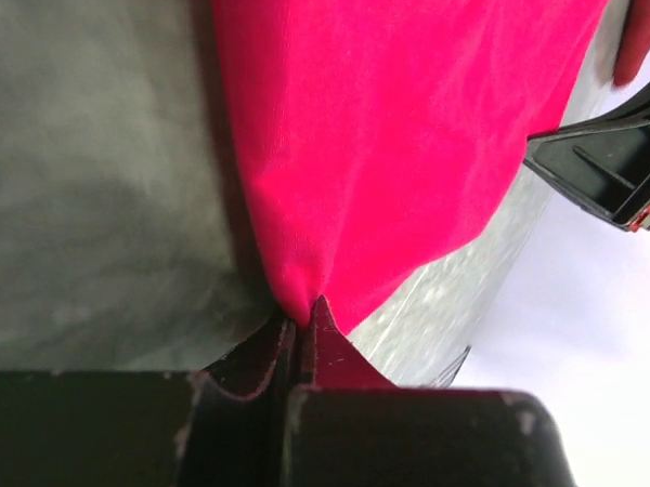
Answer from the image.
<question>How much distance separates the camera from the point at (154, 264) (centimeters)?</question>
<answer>Approximately 9.7 cm.</answer>
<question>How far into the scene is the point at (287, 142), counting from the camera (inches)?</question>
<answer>I'd say 4.1 in.</answer>
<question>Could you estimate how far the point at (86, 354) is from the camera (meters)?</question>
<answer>Somewhere near 0.093 m.</answer>
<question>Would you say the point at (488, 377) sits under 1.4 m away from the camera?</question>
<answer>yes</answer>
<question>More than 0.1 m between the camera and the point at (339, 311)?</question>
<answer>yes</answer>
